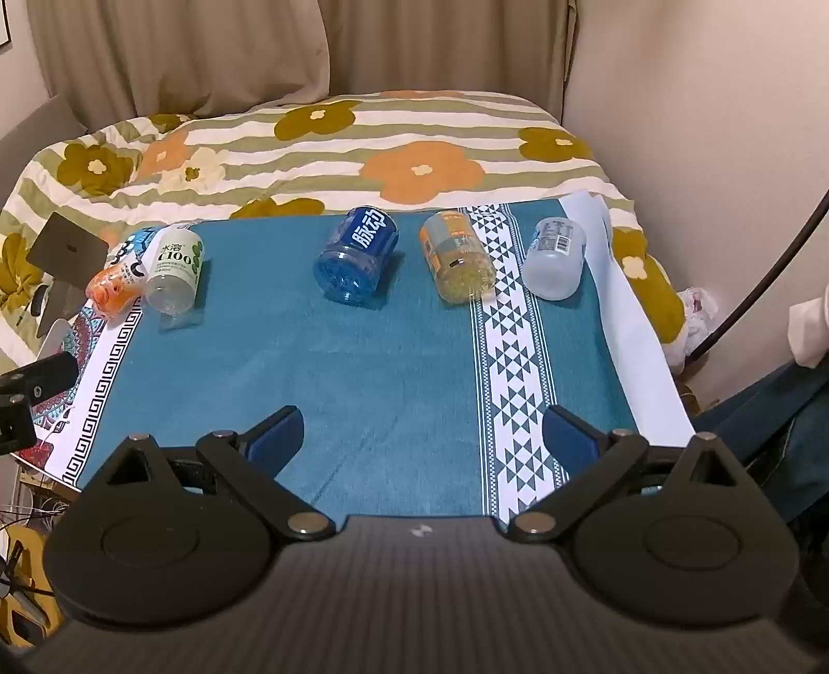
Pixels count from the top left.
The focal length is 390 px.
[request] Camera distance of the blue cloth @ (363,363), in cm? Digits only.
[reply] 34.7
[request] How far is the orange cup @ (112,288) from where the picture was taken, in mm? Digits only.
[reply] 352
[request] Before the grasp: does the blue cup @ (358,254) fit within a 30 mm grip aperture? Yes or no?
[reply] no
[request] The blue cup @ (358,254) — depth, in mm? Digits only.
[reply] 353
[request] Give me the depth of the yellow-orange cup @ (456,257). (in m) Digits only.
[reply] 0.350
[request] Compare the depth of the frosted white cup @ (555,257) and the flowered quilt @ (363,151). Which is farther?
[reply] flowered quilt
